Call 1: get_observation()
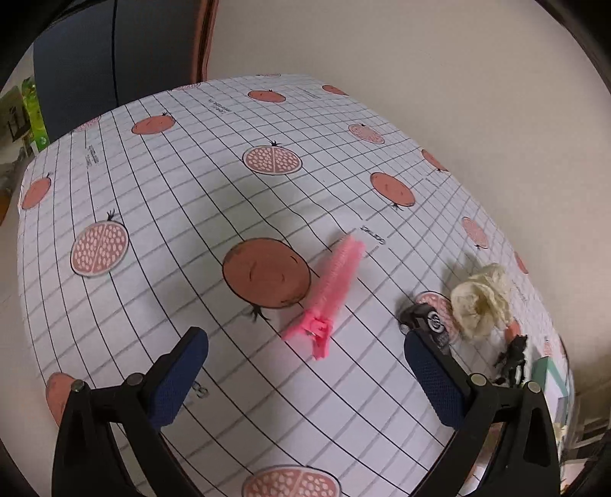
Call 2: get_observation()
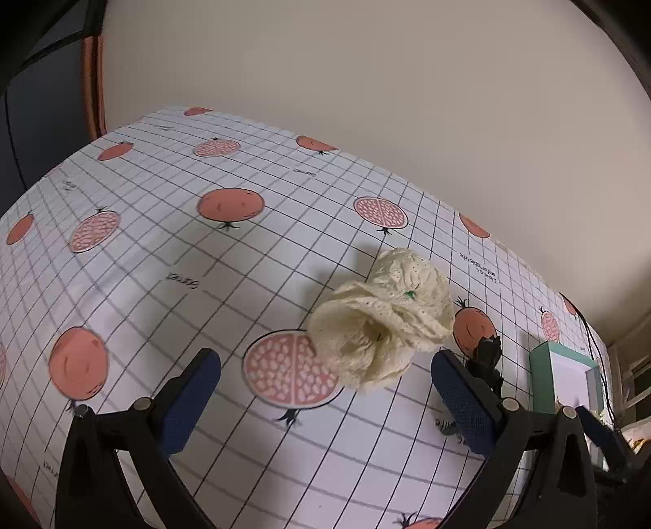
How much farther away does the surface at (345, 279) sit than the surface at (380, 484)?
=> 3.5 inches
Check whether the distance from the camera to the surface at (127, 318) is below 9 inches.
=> yes
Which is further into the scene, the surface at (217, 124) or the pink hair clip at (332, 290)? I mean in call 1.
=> the surface at (217, 124)
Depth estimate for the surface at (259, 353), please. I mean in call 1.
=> 6.0 inches
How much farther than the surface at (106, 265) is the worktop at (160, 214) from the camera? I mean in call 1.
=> 1.4 inches
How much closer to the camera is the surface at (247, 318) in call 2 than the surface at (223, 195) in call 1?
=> 1.4 inches
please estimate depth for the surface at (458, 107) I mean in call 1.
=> 11.0 inches
